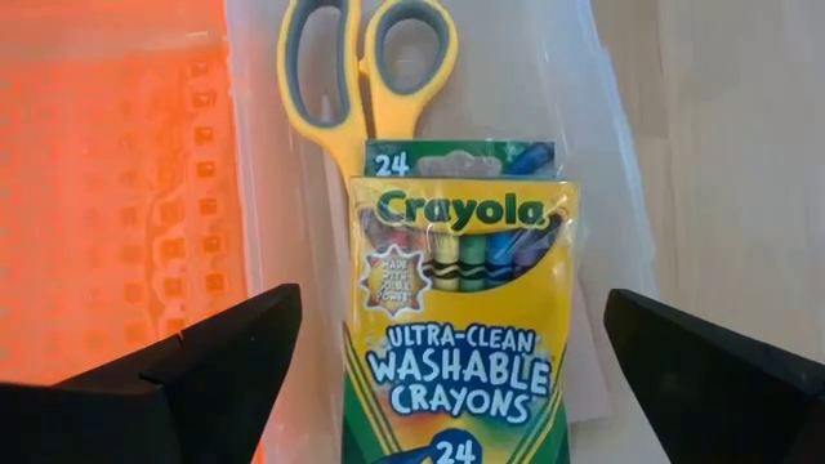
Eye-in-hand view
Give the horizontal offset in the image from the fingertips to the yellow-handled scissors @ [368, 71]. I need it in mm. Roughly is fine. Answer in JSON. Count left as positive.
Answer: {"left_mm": 30}
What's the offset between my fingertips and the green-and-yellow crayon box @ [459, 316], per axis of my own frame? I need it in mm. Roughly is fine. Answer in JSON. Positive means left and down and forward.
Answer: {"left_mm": -3, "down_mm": 10, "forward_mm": 14}
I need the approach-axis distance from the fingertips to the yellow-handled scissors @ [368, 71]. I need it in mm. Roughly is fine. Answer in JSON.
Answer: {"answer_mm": 87}
